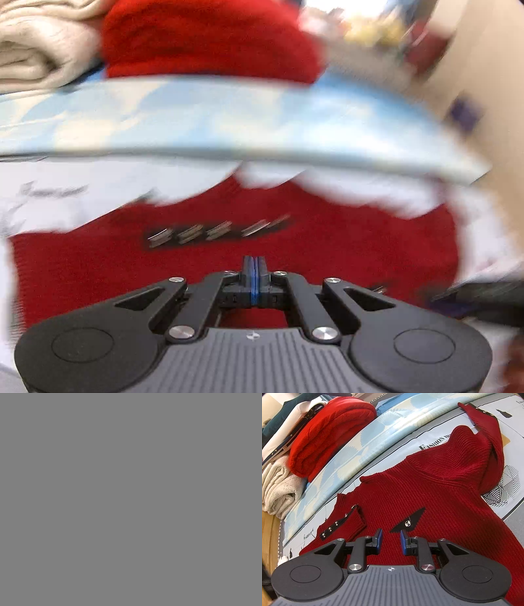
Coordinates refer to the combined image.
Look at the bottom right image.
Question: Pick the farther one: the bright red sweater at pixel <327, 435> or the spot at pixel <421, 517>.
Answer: bright red sweater at pixel <327, 435>

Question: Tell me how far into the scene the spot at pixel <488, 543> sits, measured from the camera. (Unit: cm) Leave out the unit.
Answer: 14.6

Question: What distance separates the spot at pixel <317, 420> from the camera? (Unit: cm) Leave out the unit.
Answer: 40.2

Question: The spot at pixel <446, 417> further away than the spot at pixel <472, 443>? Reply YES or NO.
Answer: YES

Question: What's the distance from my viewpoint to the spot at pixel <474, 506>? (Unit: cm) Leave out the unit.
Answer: 17.9

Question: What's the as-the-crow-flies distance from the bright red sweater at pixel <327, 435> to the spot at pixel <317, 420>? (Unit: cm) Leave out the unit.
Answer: 10.4

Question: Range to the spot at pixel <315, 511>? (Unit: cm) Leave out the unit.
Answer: 47.4

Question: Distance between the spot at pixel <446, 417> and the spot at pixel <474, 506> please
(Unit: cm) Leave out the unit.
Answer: 33.3

